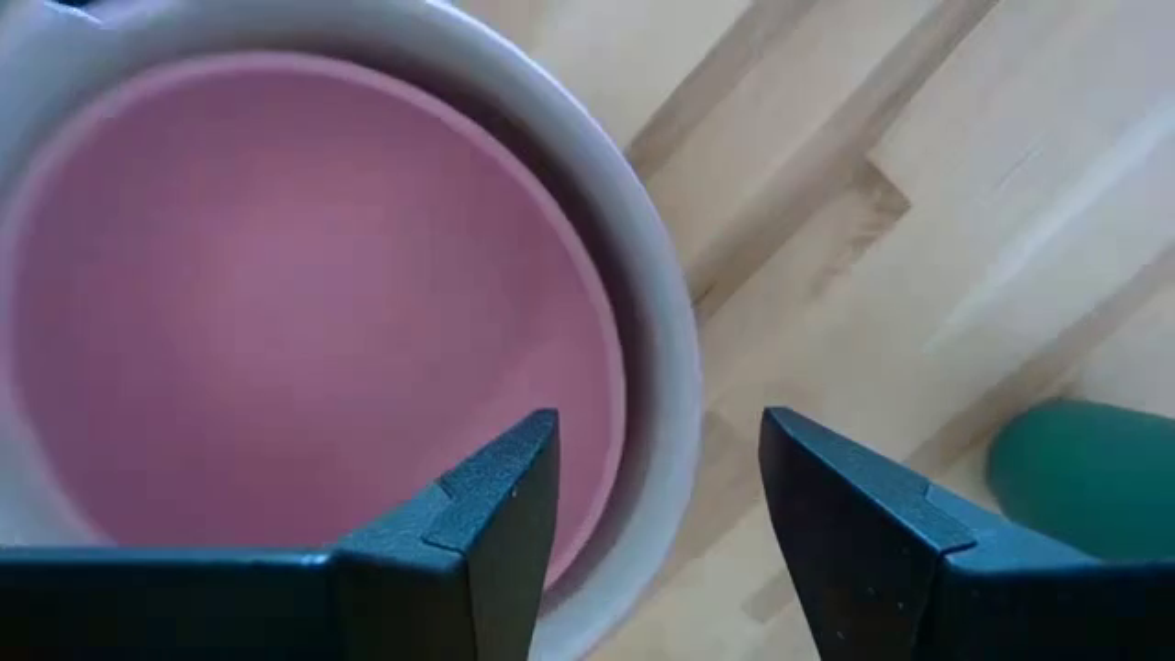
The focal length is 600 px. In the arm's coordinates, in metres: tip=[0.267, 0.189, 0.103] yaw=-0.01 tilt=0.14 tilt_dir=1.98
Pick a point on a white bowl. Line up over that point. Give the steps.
White bowl: at (665, 349)
Going straight down, the gripper lands at: (644, 398)
Gap right in the picture ≈ 0.004 m
Gap up in the picture ≈ 0.011 m
Picture right, in the arm's axes = (cos(yaw), sin(yaw)) = (cos(-0.01), sin(-0.01)) = (1.000, -0.010)
Picture up, in the arm's axes = (-sin(yaw), cos(yaw)) = (0.010, 1.000)
Move = gap right × picture right + gap up × picture up = 0.004 × (1.000, -0.010) + 0.011 × (0.010, 1.000) = (0.004, 0.011) m
New position = tip + move = (0.267, 0.189) + (0.004, 0.011) = (0.271, 0.200) m
Distance to move = √(0.004² + 0.011²) = 0.012 m
Already lined up (within 0.02 m)? 0.012 < 0.02, so yes
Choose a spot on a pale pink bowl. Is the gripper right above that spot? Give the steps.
Pale pink bowl: at (276, 314)
Going straight down, the gripper lands at: (644, 398)
Gap right in the picture ≈ -0.105 m
Gap up in the picture ≈ 0.012 m
Picture right, in the arm's axes = (cos(yaw), sin(yaw)) = (cos(-0.01), sin(-0.01)) = (1.000, -0.010)
Picture up, in the arm's axes = (-sin(yaw), cos(yaw)) = (0.010, 1.000)
Move = gap right × picture right + gap up × picture up = -0.105 × (1.000, -0.010) + 0.012 × (0.010, 1.000) = (-0.105, 0.013) m
New position = tip + move = (0.267, 0.189) + (-0.105, 0.013) = (0.162, 0.202) m
Distance to move = √((-0.105)² + 0.013²) = 0.106 m
Lined up (within 0.02 m)? 0.106 ≥ 0.02, so no
